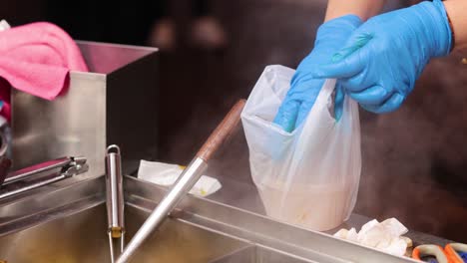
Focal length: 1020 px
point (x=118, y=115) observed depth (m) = 1.68
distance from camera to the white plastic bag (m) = 1.41
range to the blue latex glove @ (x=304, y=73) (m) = 1.50
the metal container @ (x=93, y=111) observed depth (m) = 1.66
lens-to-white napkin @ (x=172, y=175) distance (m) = 1.60
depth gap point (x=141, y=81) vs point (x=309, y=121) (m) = 0.35
